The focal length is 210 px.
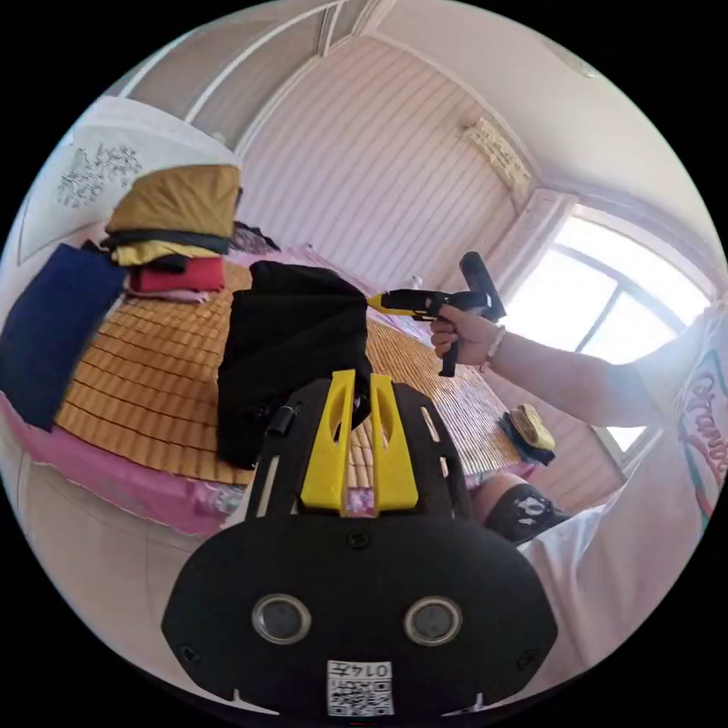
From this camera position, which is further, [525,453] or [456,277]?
[456,277]

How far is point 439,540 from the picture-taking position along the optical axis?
0.045m

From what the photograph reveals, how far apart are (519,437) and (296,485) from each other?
4.217 feet

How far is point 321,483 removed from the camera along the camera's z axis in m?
0.065

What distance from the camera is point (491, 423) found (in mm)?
1049

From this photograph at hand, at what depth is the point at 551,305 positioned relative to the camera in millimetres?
1811

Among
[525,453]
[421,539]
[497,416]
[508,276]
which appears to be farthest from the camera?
[508,276]

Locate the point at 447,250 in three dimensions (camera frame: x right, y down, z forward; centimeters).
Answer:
(101.1, -149.3, 228.7)

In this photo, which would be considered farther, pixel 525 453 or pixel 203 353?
pixel 525 453

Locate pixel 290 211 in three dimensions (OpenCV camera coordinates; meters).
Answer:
(-0.758, -1.602, 1.707)

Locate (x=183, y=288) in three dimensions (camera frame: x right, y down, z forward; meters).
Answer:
(-0.512, -0.234, 0.443)

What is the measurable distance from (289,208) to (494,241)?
8.233ft

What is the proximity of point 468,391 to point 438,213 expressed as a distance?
203.3 centimetres

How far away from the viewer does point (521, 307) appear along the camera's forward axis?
6.988 ft

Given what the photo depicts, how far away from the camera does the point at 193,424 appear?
0.946ft

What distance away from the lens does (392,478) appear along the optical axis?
0.068 m

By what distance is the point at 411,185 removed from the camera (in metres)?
1.690

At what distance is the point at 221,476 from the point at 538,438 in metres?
1.245

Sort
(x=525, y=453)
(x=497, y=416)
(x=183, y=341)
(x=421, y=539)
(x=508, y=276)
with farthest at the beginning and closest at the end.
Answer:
(x=508, y=276)
(x=497, y=416)
(x=525, y=453)
(x=183, y=341)
(x=421, y=539)

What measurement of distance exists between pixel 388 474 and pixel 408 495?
10 millimetres

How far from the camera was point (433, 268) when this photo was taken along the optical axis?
2.447 meters

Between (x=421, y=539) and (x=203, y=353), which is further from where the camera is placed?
(x=203, y=353)

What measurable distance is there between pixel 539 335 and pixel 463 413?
1.875m
